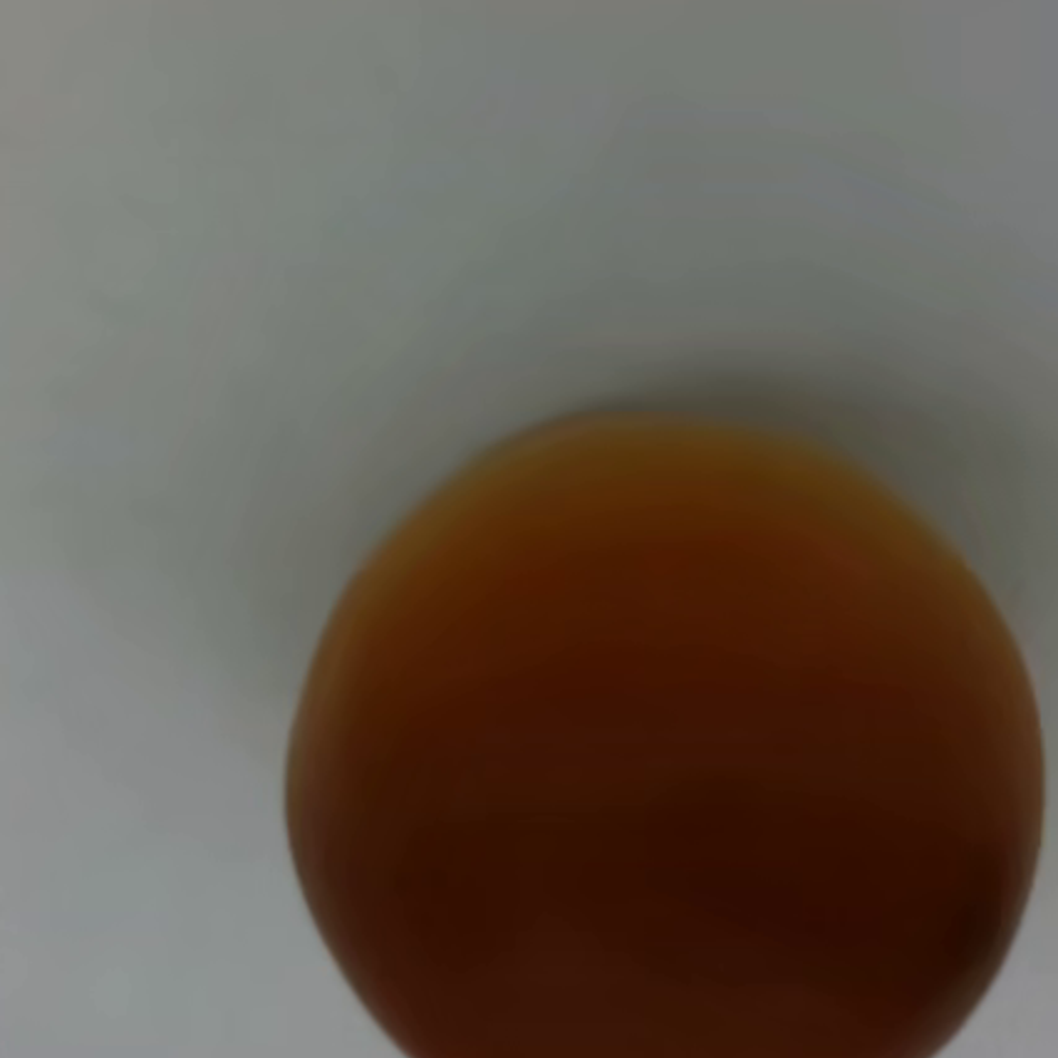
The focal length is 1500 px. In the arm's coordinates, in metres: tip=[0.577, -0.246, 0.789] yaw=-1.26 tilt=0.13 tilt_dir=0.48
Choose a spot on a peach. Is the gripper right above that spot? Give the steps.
Peach: pixel (667, 766)
Where the gripper would land: (515, 802)
Offset right in the picture ≈ 0.013 m
Offset up in the picture ≈ 0.004 m
Picture right, in the arm's axes = (cos(yaw), sin(yaw)) = (cos(-1.26), sin(-1.26)) = (0.306, -0.952)
Picture up, in the arm's axes = (-sin(yaw), cos(yaw)) = (0.952, 0.306)
Move = offset right × picture right + offset up × picture up = 0.013 × (0.306, -0.952) + 0.004 × (0.952, 0.306) = (0.008, -0.011) m
Goal = tip + move = (0.577, -0.246) + (0.008, -0.011) = (0.585, -0.257) m
Length of the move = √(0.008² + (-0.011)²) = 0.014 m
Lined up (within 0.02 m)? 0.014 < 0.02, so yes
